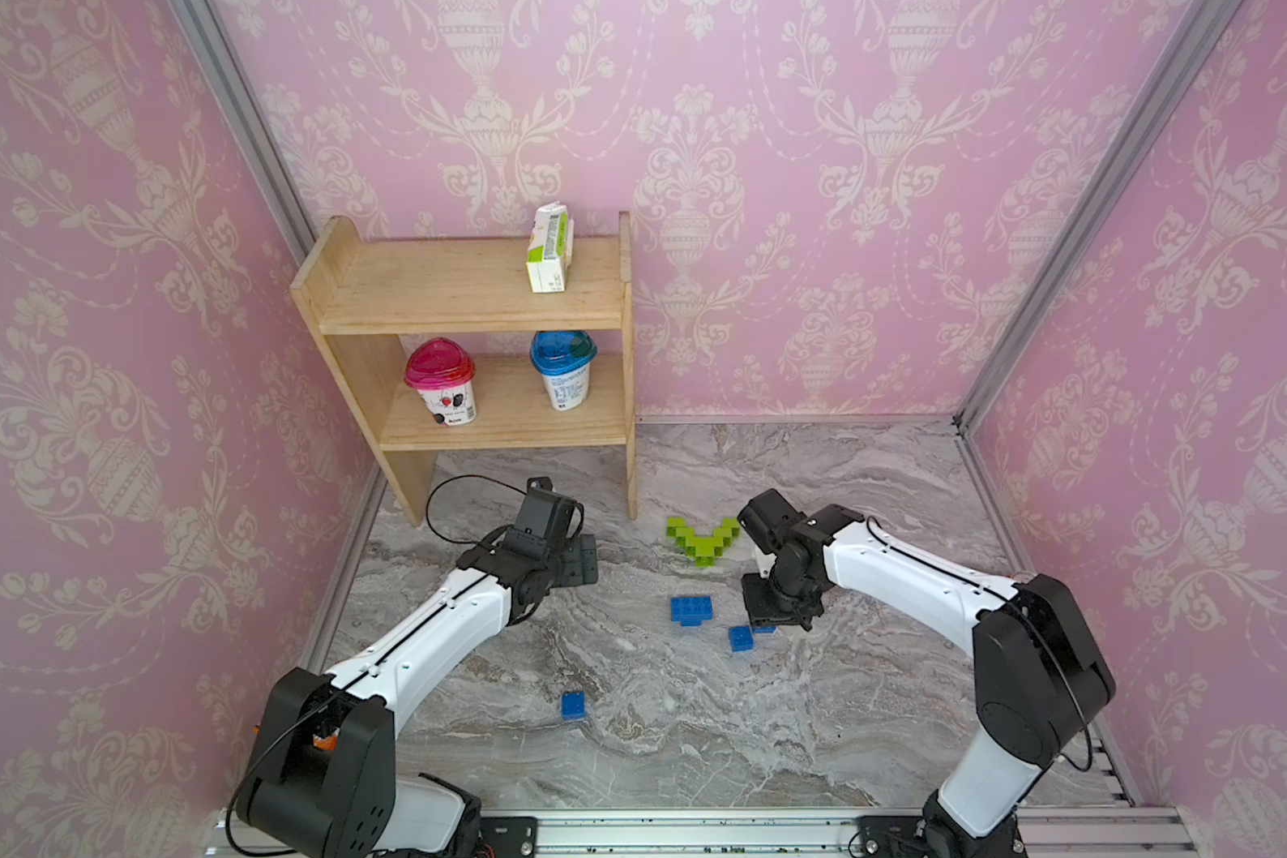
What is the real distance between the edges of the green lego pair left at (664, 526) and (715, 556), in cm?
10.0
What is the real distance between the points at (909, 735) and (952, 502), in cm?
44.8
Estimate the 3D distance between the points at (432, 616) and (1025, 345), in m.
1.090
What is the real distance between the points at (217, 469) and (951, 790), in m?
0.953
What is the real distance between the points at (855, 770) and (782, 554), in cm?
36.2
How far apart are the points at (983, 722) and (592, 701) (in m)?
0.527
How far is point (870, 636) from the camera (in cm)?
93.2
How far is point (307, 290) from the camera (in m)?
0.714
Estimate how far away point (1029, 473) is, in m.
1.081
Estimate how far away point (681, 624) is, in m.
0.942
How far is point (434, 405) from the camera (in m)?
0.883
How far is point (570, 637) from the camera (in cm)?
93.5
